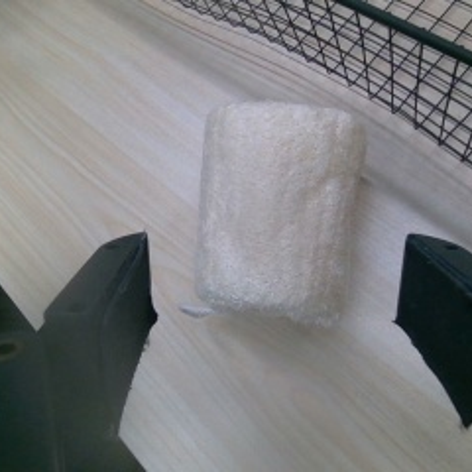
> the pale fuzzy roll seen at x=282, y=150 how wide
Approx. 55 millimetres.
